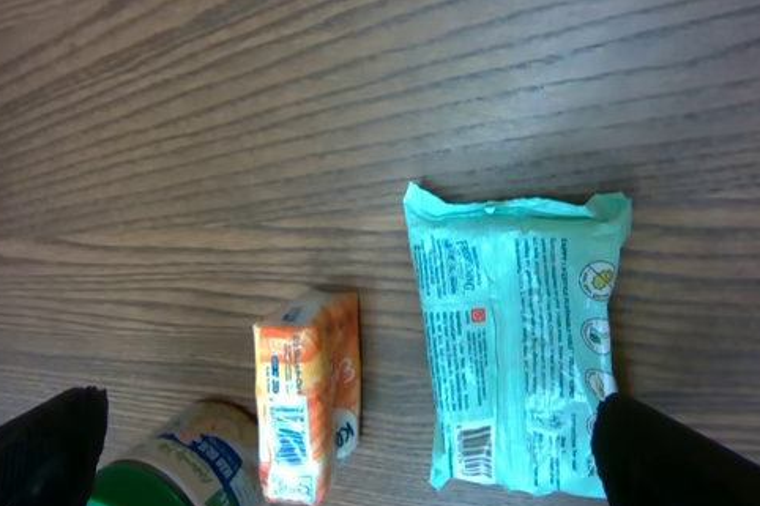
(1) In order to align with the orange packet seen at x=309, y=333, should the arm translate left or right?
Solution: Left.
(2) Compute the distance between the fingertips and the barcode seen at x=287, y=413. (in centimetres) A rough figure will do.
Solution: 10 centimetres.
(3) How far is the orange packet seen at x=309, y=333 beyond where the jaws currently end, along the gripper axis, in centimetres? A rough figure will do.
Solution: 8 centimetres.
